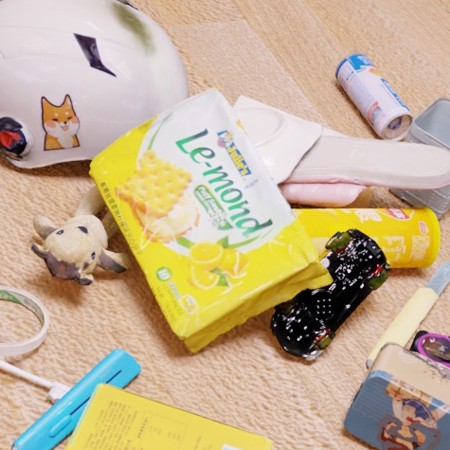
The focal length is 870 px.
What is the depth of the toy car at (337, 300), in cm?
89.5
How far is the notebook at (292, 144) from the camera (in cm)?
108.6
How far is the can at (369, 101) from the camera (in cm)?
118.1
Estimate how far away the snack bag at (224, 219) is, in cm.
86.4
